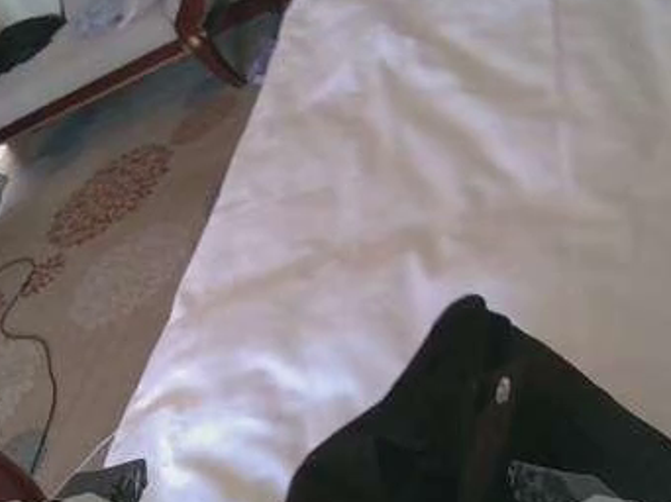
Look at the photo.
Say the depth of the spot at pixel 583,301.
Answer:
51.9 cm
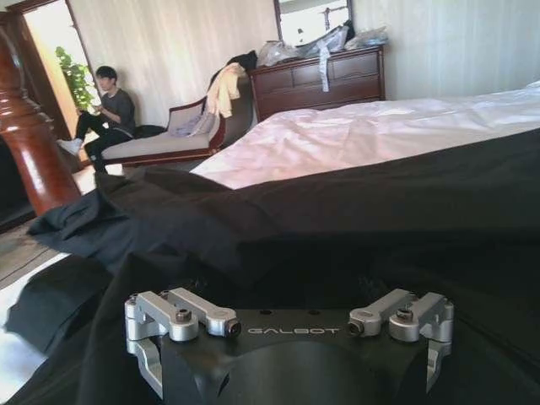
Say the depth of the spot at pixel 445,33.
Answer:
288.2 cm
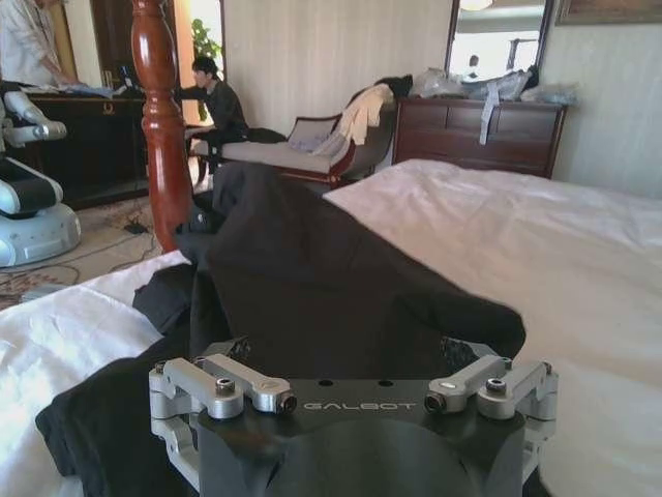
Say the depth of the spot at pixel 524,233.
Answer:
88.3 cm
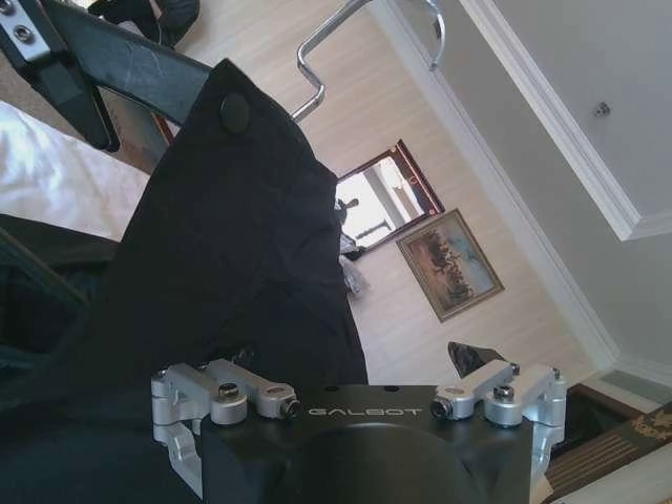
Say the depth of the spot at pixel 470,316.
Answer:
355.4 cm
